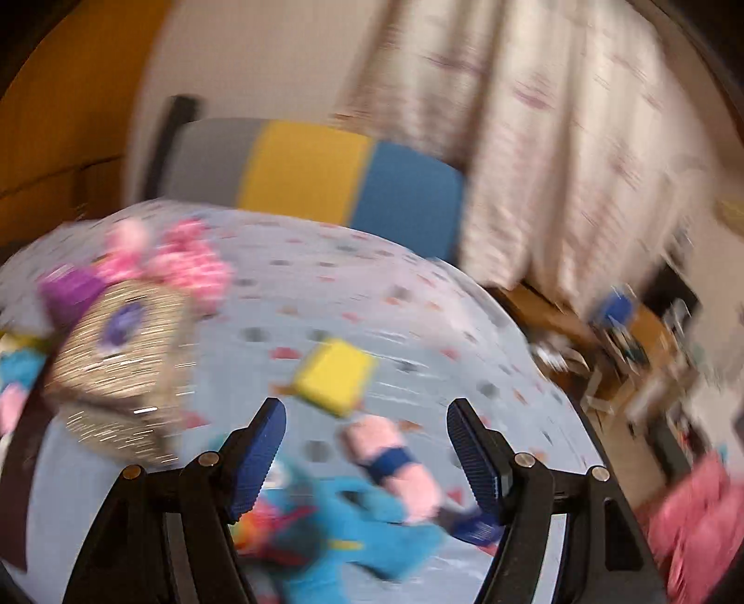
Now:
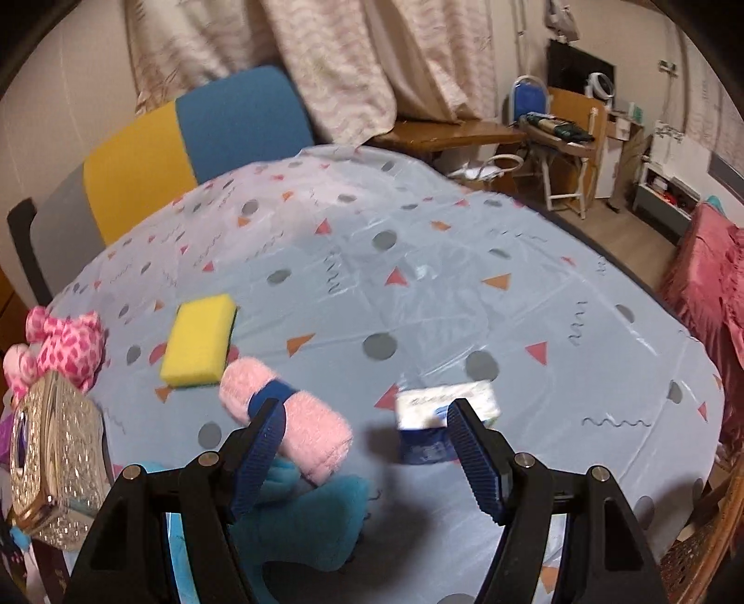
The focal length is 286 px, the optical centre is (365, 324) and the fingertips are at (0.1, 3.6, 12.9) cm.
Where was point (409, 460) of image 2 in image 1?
[457, 536]
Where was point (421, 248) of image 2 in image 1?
[505, 408]
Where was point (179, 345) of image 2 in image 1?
[324, 369]
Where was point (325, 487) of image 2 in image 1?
[410, 527]
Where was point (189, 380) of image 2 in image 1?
[316, 399]
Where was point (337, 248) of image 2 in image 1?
[456, 376]
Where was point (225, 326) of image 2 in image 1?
[364, 381]
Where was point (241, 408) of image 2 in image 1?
[366, 450]
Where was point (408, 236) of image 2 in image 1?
[500, 395]
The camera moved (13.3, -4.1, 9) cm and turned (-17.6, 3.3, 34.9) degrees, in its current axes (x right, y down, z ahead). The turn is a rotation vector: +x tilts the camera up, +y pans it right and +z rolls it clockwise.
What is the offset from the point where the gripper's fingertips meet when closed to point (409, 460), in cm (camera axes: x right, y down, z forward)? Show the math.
In image 1: (457, 536)
Lens distortion: too large to triangulate
Depth ≈ 17.5 cm
Right of the camera ≈ 2.9 cm
Down from the camera ≈ 9.1 cm
Offset = (right, down, depth) - fingertips = (2.9, 9.1, 17.5) - (0.1, 3.6, 12.9) = (2.8, 5.5, 4.6) cm
Between the fingers? no
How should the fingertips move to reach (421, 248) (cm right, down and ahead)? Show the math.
In image 1: (505, 408)
Lens distortion: too large to triangulate
Depth ≈ 32.9 cm
Right of the camera ≈ 6.7 cm
Down from the camera ≈ -9.1 cm
Offset = (right, down, depth) - fingertips = (6.7, -9.1, 32.9) - (0.1, 3.6, 12.9) = (6.6, -12.7, 20.0) cm
Between the fingers? no
